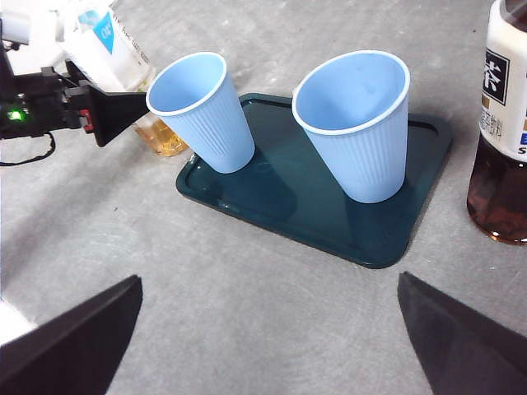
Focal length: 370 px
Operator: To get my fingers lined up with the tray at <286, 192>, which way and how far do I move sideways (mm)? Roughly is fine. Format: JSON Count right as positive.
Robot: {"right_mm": 16}
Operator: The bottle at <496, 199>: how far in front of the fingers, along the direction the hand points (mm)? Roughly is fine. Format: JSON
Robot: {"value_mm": 116}
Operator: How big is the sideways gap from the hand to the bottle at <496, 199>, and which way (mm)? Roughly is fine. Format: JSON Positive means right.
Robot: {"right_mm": 143}
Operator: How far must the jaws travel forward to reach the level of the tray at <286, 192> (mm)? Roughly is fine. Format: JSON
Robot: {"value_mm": 242}
